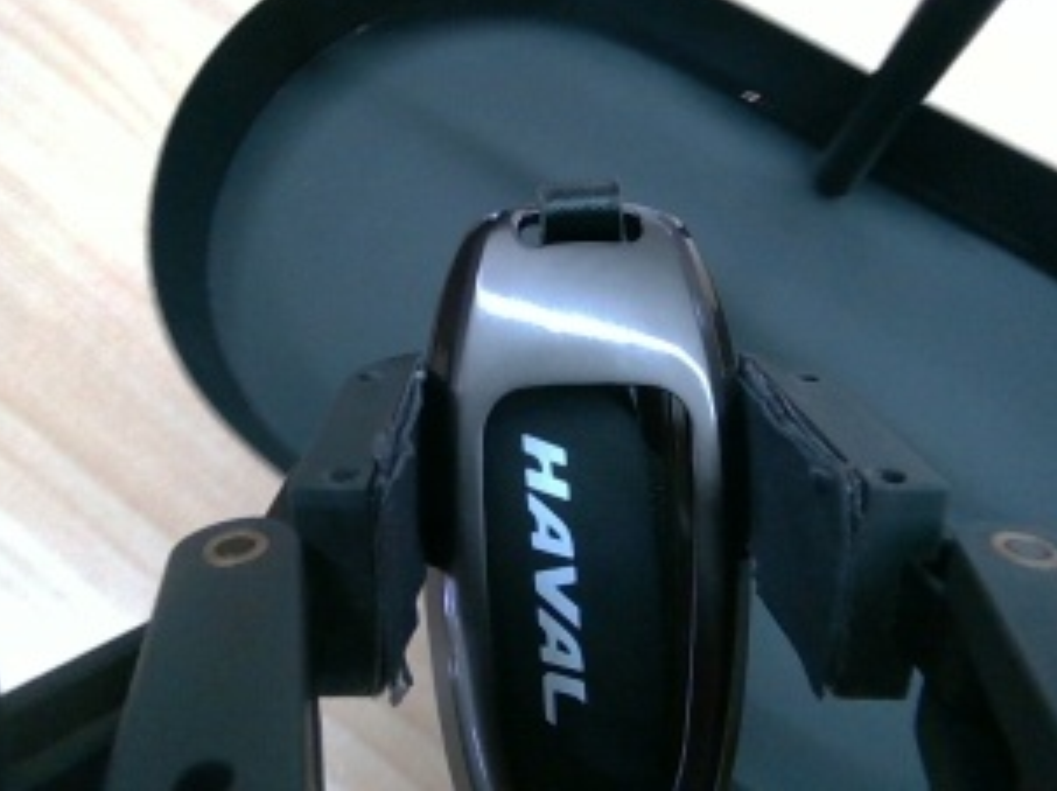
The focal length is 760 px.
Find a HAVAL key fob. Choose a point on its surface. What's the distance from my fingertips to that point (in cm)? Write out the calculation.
Where the fingertips would meet: at (576, 429), depth ≈ 11.2 cm
HAVAL key fob: at (582, 526), depth ≈ 8.9 cm
Ahead = object depth − fingertip depth = 8.9 − 11.2 = -2.3 cm
Right of the fingertips ≈ -0.1 cm
Down from the fingertips ≈ 1.0 cm
Straight-line distance = √(ahead² + right² + down²) = √((-2.3)² + (-0.1)² + 1.0²) = 2.5 cm
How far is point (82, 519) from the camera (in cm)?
20.3
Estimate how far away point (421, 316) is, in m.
0.205
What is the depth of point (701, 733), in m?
0.089
